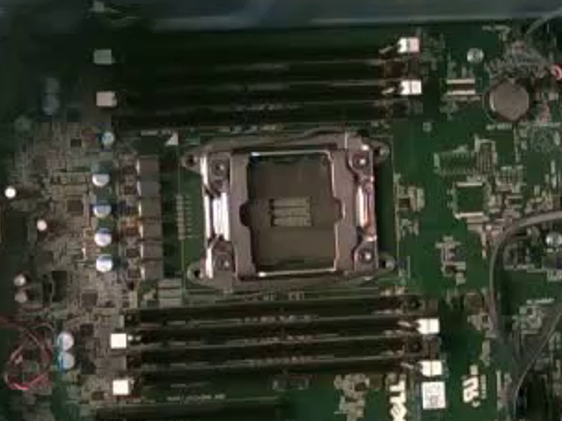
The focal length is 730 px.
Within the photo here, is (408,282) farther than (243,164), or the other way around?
(408,282)

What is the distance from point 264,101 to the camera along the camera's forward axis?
36.3 cm

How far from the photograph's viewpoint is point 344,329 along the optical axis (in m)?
0.37

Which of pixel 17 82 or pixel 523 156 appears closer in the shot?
pixel 17 82

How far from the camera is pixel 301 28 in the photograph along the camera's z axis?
0.36 m

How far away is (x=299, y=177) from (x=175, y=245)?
0.07 meters

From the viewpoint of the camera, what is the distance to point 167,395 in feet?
1.17

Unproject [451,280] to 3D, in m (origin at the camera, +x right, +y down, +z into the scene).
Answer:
(0.084, 0.035, 0.382)

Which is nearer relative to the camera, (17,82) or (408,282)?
(17,82)

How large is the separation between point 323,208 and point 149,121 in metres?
0.10

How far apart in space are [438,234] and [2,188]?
21.7cm

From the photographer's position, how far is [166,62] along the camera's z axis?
0.35m

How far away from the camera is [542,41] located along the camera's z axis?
0.39 m

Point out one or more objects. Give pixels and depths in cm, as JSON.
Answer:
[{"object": "CPU socket", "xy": [292, 210], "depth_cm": 36.5}, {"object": "green motherboard", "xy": [468, 201], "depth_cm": 38.4}]

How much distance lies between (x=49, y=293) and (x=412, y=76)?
20.5 cm

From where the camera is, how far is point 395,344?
0.37 metres

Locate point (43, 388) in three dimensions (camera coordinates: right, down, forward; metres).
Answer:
(-0.115, 0.087, 0.345)

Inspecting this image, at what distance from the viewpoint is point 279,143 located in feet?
1.19
